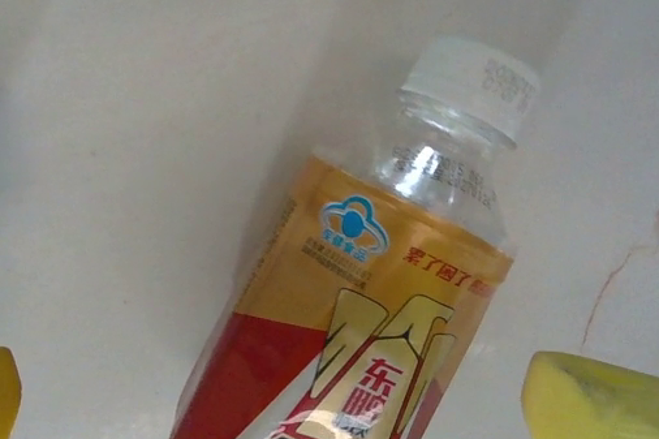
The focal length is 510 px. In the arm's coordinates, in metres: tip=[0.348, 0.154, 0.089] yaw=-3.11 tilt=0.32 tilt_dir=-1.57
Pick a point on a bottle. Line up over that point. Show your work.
Bottle: at (310, 404)
Where the gripper would land: (271, 327)
Offset right in the picture ≈ 0.010 m
Offset up in the picture ≈ -0.015 m
Picture right, in the arm's axes = (cos(yaw), sin(yaw)) = (cos(-3.11), sin(-3.11)) = (-1.000, -0.032)
Picture up, in the arm's axes = (-sin(yaw), cos(yaw)) = (0.032, -1.000)
Move = offset right · picture right + offset up · picture up = 0.010 · (-1.000, -0.032) + (-0.015) · (0.032, -1.000) = (-0.010, 0.015) m
Goal = tip + move = (0.348, 0.154) + (-0.010, 0.015) = (0.338, 0.169) m
Length of the move = √((-0.010)² + 0.015²) = 0.018 m
Lined up before the move (within 0.02 m)? 0.018 < 0.02, so yes
